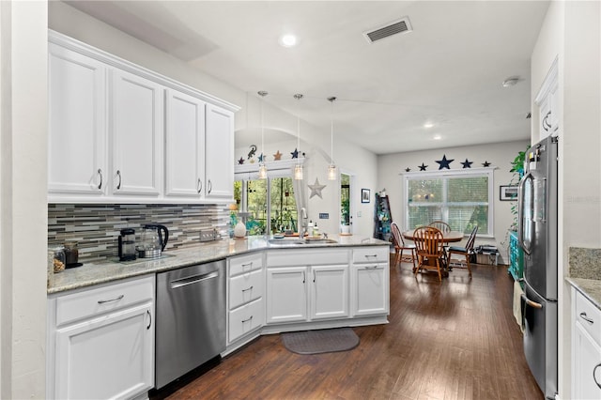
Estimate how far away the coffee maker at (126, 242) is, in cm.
214.3
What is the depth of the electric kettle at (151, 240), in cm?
227.7
